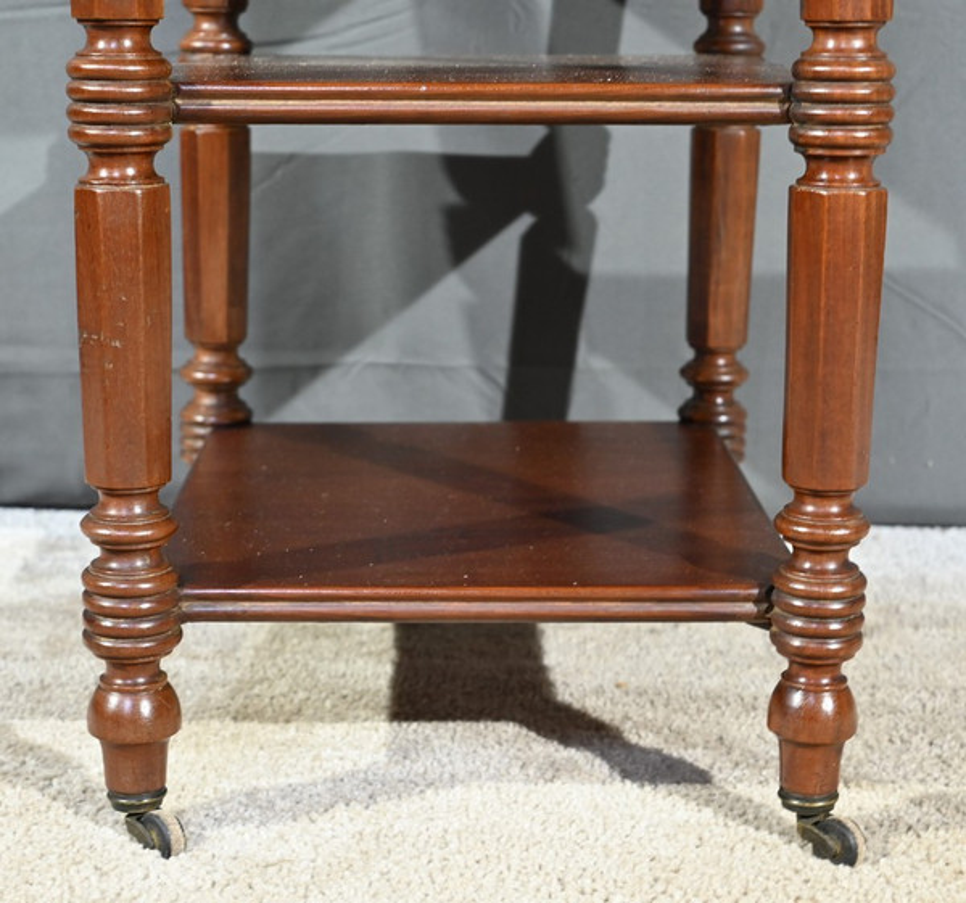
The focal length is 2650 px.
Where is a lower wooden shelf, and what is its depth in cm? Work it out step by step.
Location: (474, 525)
Edges: (179, 520), (773, 530)
Apparent span = √((773 - 179)² + (530 - 520)²) = 594 px
Real span ≈ 34.0 cm
Depth = focal length × real span / apparent span = 2650 × 34.0 / 594 = 151.7 cm
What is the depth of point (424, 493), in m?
1.583
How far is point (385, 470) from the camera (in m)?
1.632
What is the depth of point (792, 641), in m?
1.401
